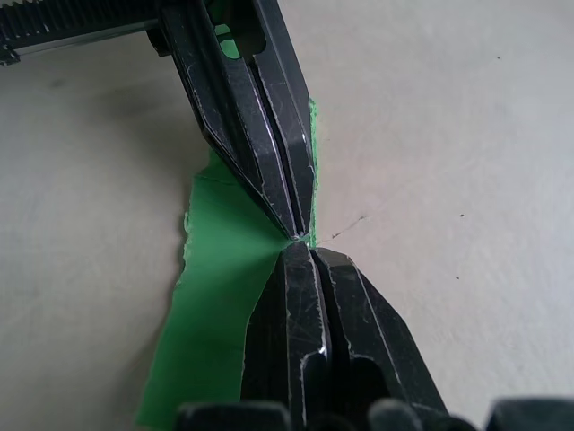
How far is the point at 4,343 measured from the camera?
93mm

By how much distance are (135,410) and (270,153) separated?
0.244ft

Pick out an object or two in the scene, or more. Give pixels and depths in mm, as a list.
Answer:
- paper (216,270): 103 mm

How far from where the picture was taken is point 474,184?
12.5cm

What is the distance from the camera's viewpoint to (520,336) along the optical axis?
0.339ft

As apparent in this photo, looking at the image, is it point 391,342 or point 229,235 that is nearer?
point 391,342

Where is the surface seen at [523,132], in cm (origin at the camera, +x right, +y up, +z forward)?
(9.2, 3.1, 13.5)

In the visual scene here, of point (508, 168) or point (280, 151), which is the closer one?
point (280, 151)

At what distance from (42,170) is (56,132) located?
0.015m

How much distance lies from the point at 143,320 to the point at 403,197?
90mm

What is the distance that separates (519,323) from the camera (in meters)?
0.105

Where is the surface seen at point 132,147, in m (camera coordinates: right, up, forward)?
(-0.053, 0.022, 0.120)

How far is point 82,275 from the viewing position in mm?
102

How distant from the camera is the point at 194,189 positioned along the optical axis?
0.374ft

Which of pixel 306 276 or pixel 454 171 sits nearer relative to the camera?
pixel 306 276

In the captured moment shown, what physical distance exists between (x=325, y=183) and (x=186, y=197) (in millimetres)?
46

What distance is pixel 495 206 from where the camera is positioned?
121 millimetres

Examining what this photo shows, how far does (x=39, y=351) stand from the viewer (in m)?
0.093
